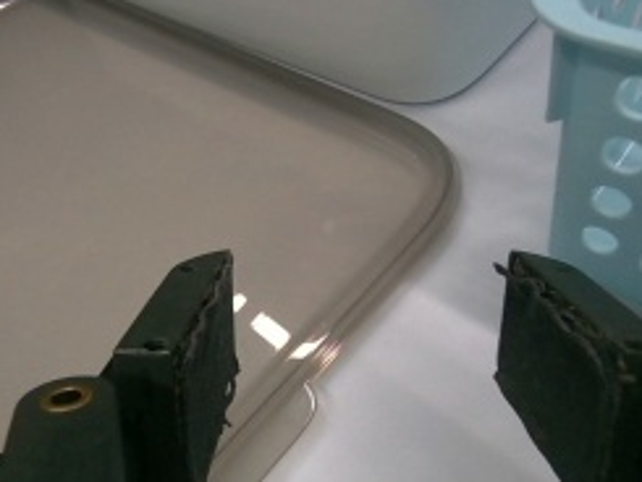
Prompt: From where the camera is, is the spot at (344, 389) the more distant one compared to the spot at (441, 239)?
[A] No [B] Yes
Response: [A]

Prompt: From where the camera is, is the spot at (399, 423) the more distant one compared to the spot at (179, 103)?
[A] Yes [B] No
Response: [B]

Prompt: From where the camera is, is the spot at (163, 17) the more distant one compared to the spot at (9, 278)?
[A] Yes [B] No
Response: [A]

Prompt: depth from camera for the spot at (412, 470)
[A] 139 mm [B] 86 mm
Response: [A]

